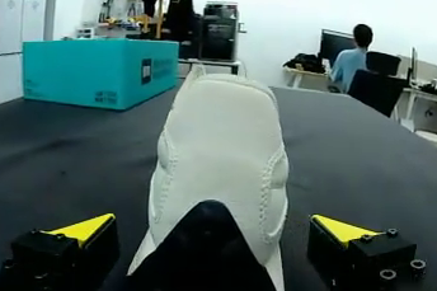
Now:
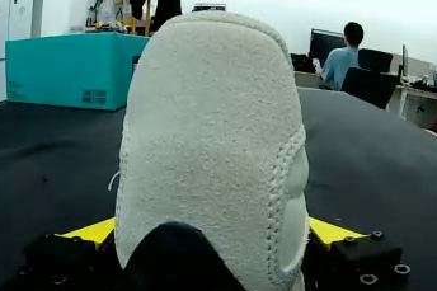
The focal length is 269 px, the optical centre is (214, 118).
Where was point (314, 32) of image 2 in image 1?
[324, 32]
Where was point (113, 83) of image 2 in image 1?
[123, 85]
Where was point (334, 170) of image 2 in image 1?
[321, 175]
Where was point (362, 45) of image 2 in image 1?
[371, 47]
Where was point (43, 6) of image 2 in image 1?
[56, 2]
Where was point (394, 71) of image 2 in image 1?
[402, 74]
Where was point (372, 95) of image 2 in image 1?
[379, 99]
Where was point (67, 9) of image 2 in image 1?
[80, 4]
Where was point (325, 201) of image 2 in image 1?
[302, 199]
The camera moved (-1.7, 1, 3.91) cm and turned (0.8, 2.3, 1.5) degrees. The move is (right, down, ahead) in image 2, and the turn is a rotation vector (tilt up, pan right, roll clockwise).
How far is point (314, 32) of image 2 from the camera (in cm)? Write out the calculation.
In image 1: (324, 32)
Lens distortion: too large to triangulate
Estimated depth ~ 284.0 cm
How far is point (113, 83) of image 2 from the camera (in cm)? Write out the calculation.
In image 1: (123, 85)
Lens distortion: too large to triangulate
Estimated depth ~ 44.9 cm
